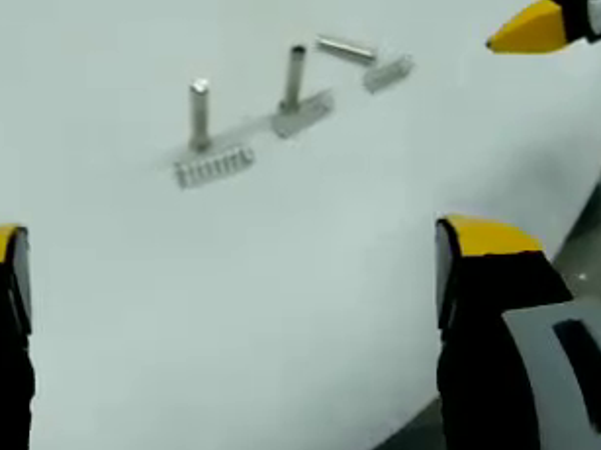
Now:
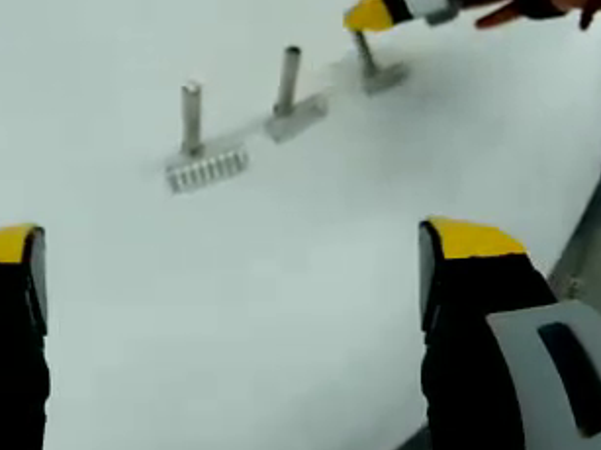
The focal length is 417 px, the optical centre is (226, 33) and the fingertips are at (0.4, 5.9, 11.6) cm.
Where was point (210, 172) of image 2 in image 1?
[217, 168]
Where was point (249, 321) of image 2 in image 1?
[251, 314]
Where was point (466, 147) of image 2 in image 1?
[469, 144]
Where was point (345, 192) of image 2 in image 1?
[349, 189]
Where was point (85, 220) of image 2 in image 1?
[89, 218]
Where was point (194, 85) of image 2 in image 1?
[202, 84]
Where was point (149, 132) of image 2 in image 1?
[155, 129]
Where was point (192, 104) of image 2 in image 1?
[200, 102]
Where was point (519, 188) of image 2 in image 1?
[521, 186]
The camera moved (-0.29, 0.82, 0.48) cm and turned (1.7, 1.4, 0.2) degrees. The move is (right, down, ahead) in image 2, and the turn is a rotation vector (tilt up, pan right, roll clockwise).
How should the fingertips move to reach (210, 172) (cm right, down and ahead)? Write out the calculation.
Match in image 1: (217, 168)
Lens distortion: small
Without the rotation = (217, 168) rotated by (-1.7, -1.4, -0.2) degrees = (207, 182)
Disparity in y = 182 - 172 = 10 px
Pixels from centre = 182 - 33 = 149 px
Depth = (focal length * move down - pixels from centre * move ahead) / disparity = (417 * 0.82 - 149 * 0.48) / 10 = (341.94 - 71.52) / 10 = 270.42 / 10 = 27.0 cm
Right of the camera ~ -1.0 cm
Down from the camera ~ 9.3 cm
Offset = (right, down, depth) - fingertips = (-1.0, 9.3, 27.0) - (0.4, 5.9, 11.6) = (-1.4, 3.4, 15.4) cm
Between the fingers? no
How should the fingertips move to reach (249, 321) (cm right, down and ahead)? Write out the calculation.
Match in image 1: (251, 314)
Lens distortion: significant, but it mostly cancels in the depth
Without the rotation = (251, 314) rotated by (-1.7, -1.4, -0.2) degrees = (242, 332)
Disparity in y = 332 - 321 = 11 px
Pixels from centre = 332 - 33 = 299 px
Depth = (focal length * move down - pixels from centre * move ahead) / disparity = (417 * 0.82 - 299 * 0.48) / 11 = (341.94 - 143.52) / 11 = 198.42 / 11 = 18.0 cm
Right of the camera ~ 1.2 cm
Down from the camera ~ 15.1 cm
Offset = (right, down, depth) - fingertips = (1.2, 15.1, 18.0) - (0.4, 5.9, 11.6) = (0.8, 9.2, 6.4) cm
Between the fingers? no
